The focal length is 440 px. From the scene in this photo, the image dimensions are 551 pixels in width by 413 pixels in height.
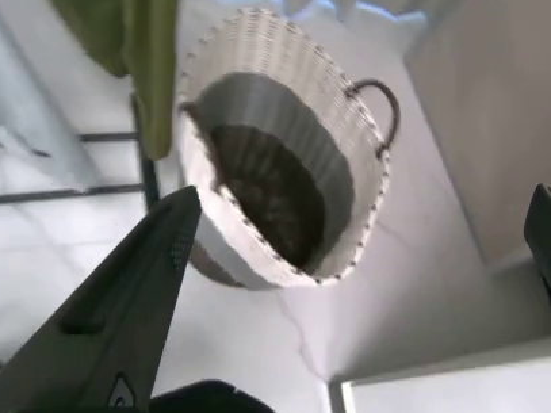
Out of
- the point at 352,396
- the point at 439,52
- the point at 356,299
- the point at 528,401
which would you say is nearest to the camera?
the point at 528,401

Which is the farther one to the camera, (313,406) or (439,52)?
(439,52)

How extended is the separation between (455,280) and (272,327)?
0.577m

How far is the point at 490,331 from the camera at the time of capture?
1219 millimetres

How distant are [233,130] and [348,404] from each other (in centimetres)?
68.4

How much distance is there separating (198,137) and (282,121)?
1.320 feet

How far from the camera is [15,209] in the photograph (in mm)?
1025

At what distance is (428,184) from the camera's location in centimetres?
136.8

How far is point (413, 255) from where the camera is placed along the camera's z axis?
1.246 meters

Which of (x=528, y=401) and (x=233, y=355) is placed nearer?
(x=528, y=401)

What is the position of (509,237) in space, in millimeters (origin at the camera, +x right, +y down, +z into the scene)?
(679, 90, 1197)

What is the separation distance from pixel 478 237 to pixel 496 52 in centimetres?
56.0

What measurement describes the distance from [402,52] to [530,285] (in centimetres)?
94.4

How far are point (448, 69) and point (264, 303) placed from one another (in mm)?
967

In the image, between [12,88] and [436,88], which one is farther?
[436,88]

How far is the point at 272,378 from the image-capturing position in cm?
101.5

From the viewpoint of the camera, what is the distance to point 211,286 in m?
1.064

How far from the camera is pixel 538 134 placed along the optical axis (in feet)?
3.596

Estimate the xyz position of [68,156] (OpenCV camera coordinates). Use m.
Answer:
(-0.319, -0.078, 0.722)

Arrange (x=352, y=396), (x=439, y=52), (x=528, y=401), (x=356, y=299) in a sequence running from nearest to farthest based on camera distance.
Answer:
(x=528, y=401), (x=352, y=396), (x=356, y=299), (x=439, y=52)

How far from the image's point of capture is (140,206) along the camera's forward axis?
1090mm

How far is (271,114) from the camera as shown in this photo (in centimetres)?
104.1

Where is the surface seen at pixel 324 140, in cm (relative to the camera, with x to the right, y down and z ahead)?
(10.9, -14.9, 97.0)
